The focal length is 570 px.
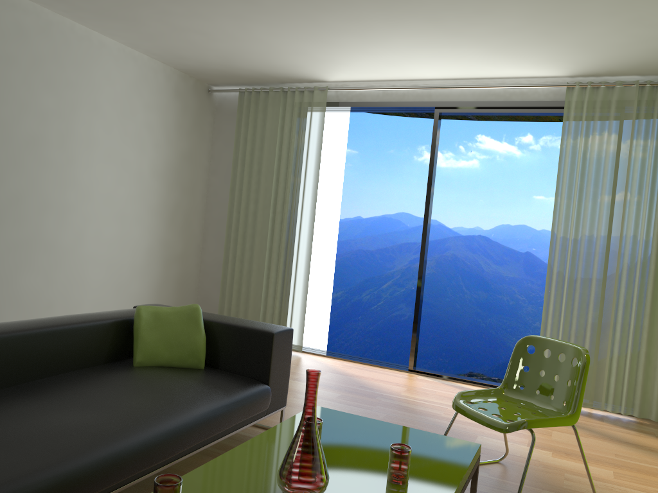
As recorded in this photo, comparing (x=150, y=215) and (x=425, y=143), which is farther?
(x=425, y=143)

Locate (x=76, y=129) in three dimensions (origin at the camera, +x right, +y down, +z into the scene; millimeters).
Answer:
(-2009, -927, 4527)

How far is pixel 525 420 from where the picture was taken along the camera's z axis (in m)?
2.54

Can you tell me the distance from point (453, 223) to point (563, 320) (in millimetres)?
6732

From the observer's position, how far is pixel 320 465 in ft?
5.84

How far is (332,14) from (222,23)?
0.88 meters

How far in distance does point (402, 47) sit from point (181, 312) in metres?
2.54

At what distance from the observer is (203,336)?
125 inches

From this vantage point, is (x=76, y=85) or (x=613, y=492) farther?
(x=76, y=85)

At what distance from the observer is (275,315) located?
5618 millimetres

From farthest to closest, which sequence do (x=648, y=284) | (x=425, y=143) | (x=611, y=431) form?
1. (x=425, y=143)
2. (x=648, y=284)
3. (x=611, y=431)

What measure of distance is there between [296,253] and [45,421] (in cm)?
356

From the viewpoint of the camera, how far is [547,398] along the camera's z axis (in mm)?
2880

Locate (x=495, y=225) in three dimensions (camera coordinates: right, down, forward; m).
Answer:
(3.18, -0.40, 10.92)

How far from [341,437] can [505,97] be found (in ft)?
11.8

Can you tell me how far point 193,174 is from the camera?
233 inches

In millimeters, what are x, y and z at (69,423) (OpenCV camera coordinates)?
(-987, 674, 2163)

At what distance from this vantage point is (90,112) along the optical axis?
464 centimetres

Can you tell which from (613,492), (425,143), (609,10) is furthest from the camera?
(425,143)

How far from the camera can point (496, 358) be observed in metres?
10.9

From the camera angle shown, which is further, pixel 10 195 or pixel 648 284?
pixel 648 284

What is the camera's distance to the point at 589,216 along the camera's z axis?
14.8 ft

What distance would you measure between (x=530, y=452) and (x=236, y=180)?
13.5 ft
